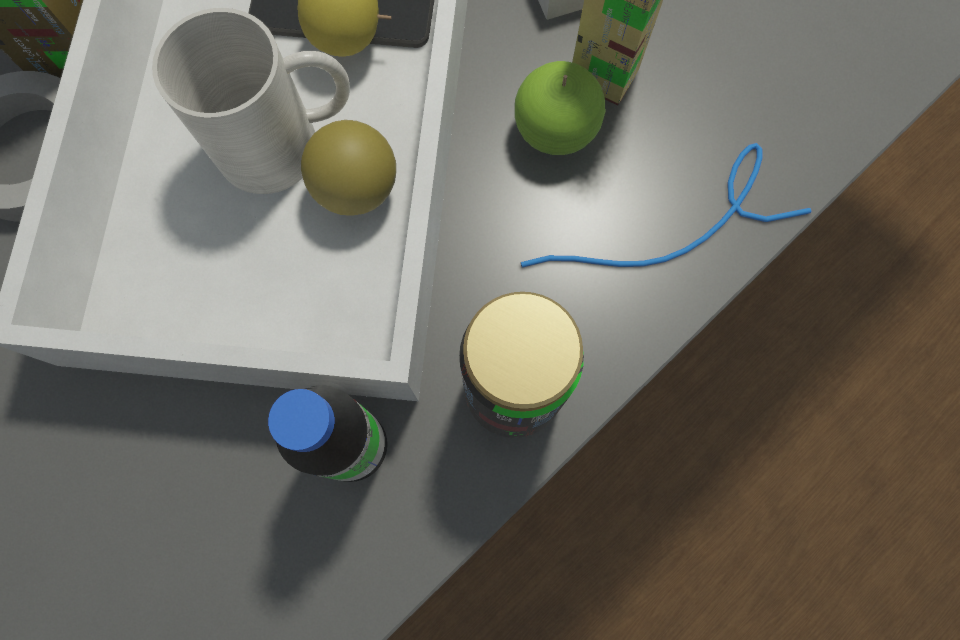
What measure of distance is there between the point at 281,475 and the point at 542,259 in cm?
23.9

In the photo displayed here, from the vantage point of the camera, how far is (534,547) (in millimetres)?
1339

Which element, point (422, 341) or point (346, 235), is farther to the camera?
point (346, 235)

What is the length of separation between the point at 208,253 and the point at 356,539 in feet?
0.77

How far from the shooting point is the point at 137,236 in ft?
1.75

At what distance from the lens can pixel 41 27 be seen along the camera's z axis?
0.50 metres

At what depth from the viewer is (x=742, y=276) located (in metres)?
0.52

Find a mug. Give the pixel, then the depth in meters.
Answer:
[226,77], 0.515 meters

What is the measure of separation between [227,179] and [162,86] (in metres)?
0.10

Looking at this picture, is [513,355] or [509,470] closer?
[513,355]

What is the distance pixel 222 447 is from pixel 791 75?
0.52 meters

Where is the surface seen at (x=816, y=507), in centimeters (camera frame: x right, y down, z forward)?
(63.8, 35.5, 135.5)

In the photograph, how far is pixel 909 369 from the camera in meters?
1.42

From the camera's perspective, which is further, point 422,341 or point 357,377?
point 422,341

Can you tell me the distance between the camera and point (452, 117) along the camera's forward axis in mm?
553

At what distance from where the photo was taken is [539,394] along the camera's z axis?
369 millimetres

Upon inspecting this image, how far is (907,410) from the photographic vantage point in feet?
4.60

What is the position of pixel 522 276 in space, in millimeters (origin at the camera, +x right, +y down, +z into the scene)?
(31, -32, 525)

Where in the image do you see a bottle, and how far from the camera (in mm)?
(327, 434), 357 mm
